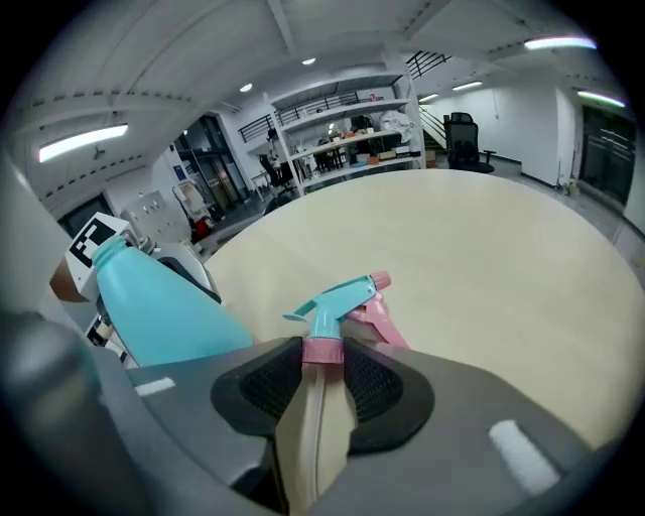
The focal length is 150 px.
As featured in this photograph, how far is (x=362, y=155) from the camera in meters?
2.121

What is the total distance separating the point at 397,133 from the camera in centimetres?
168.6

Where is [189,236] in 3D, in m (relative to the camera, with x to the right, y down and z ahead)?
(-3.334, -0.629, 3.053)

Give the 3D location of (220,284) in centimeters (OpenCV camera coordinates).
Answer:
(-21.2, 4.8, 27.5)

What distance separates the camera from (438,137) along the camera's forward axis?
11.658ft

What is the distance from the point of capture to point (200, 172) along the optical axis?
146.60 inches

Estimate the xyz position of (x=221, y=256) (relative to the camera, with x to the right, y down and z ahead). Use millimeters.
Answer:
(-290, -14, 384)

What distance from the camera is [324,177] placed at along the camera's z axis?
212.2cm

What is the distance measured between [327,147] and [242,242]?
210.2 centimetres

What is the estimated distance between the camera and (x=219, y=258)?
37.9cm

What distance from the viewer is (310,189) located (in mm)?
2483

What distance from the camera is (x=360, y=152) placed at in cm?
221.6

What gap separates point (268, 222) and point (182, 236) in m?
3.796

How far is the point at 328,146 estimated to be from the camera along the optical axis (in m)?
1.812
